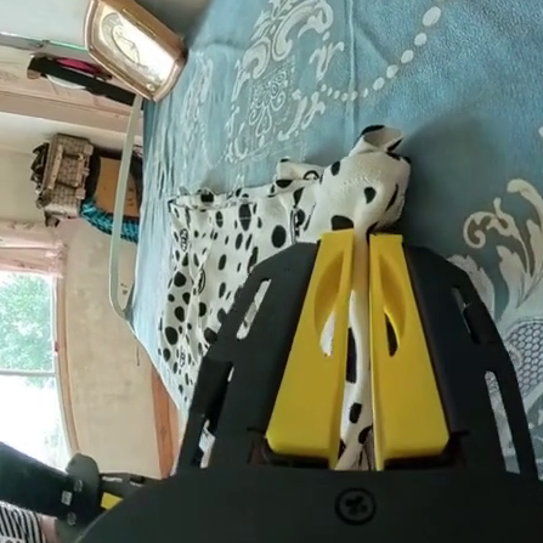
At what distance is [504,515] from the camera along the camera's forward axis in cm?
3.8

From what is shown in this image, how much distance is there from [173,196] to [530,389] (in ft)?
2.272

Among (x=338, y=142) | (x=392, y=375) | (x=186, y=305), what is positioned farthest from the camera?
(x=186, y=305)

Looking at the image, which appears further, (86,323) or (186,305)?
(86,323)

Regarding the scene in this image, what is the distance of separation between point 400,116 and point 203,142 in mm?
422

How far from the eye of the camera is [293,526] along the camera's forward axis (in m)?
0.045

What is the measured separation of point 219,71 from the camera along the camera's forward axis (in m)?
0.491

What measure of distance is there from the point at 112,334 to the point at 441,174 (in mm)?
3226

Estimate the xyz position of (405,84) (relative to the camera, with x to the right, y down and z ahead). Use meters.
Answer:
(0.072, -0.106, 0.164)

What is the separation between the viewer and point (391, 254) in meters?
0.102

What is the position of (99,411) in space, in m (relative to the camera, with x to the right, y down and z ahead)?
(-1.637, 1.273, 2.884)

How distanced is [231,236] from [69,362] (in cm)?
309.5

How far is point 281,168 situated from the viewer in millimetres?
245

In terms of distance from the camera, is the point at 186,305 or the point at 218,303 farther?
the point at 186,305

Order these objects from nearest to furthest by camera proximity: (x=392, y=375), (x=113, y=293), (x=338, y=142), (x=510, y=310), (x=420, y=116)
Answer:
(x=392, y=375)
(x=510, y=310)
(x=420, y=116)
(x=338, y=142)
(x=113, y=293)

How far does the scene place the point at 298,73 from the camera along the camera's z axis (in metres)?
0.279

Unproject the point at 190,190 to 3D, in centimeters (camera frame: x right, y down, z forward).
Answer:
(-14.1, -13.4, 57.0)

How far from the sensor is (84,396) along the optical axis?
2825 millimetres

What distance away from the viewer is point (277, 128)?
30.2 cm

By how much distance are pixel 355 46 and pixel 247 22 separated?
29.6 cm

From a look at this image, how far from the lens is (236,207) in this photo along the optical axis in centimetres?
35.3

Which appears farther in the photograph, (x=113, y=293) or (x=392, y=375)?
(x=113, y=293)

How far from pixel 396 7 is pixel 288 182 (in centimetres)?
14.4
